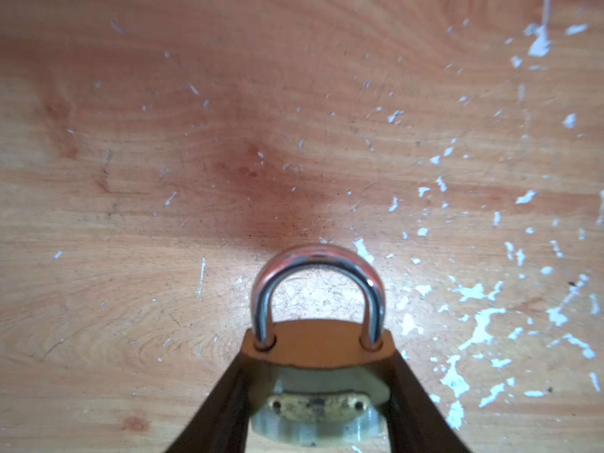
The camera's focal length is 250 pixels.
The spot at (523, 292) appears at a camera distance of 16 centimeters.
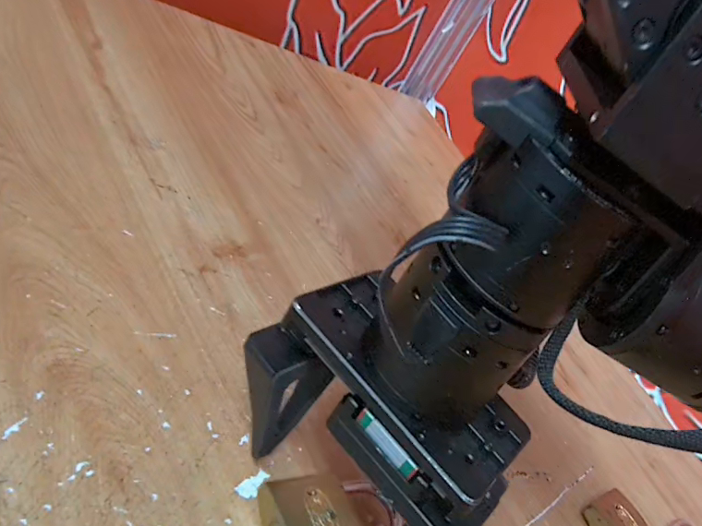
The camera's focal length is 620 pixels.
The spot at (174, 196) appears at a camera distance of 45 centimeters.
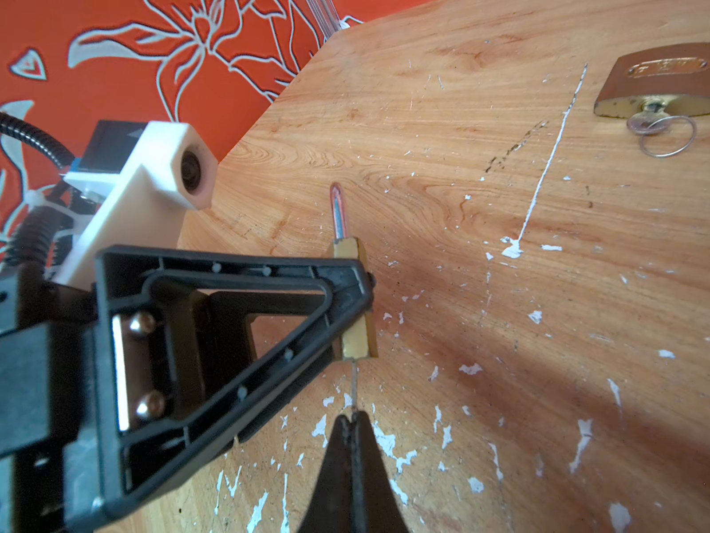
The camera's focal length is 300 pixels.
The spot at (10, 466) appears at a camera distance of 7 centimeters.
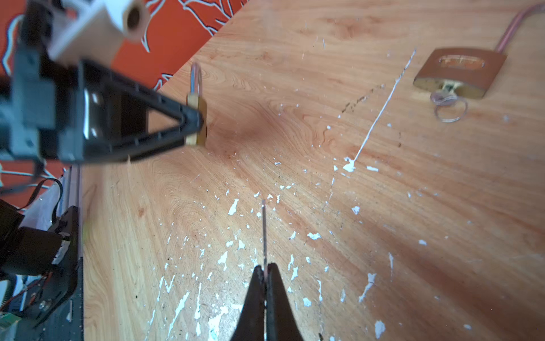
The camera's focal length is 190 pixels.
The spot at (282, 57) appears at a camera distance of 36 centimeters.
